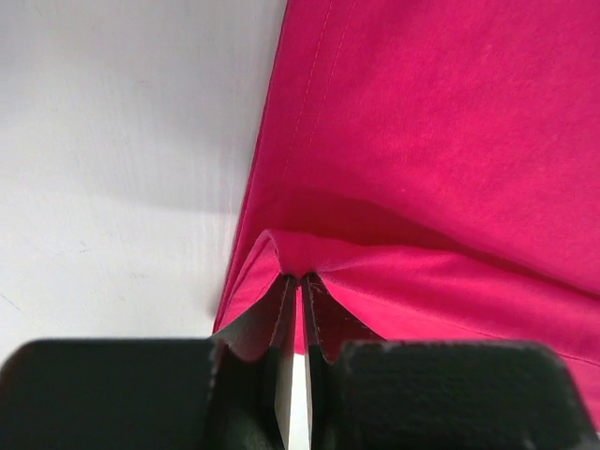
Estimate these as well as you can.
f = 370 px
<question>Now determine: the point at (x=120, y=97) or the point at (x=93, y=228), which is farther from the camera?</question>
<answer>the point at (x=93, y=228)</answer>
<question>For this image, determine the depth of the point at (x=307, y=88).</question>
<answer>roughly 13 centimetres</answer>
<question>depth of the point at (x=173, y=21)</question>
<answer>roughly 12 centimetres</answer>
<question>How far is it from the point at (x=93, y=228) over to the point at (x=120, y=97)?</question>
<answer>roughly 8 centimetres</answer>
